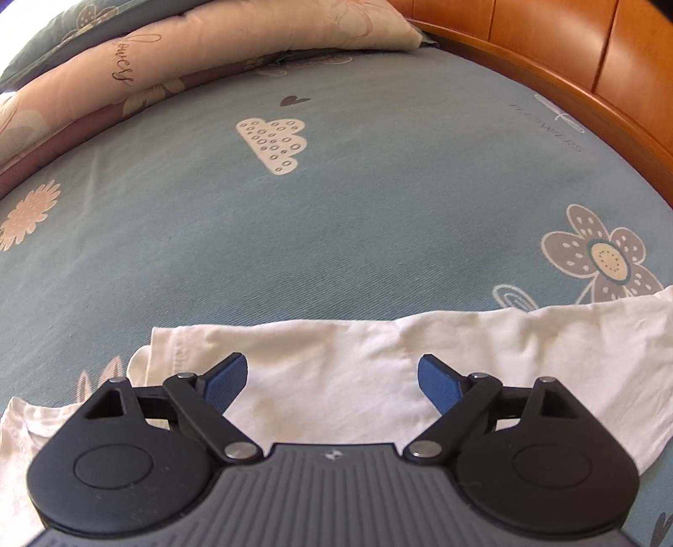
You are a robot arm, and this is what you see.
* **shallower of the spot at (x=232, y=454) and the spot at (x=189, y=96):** the spot at (x=232, y=454)
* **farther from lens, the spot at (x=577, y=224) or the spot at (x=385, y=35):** the spot at (x=385, y=35)
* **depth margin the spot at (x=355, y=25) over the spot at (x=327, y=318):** 10.2 in
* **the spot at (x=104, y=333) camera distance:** 7.2 in
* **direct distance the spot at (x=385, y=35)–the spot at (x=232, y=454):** 27.2 in
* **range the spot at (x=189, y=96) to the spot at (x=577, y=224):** 23.1 in
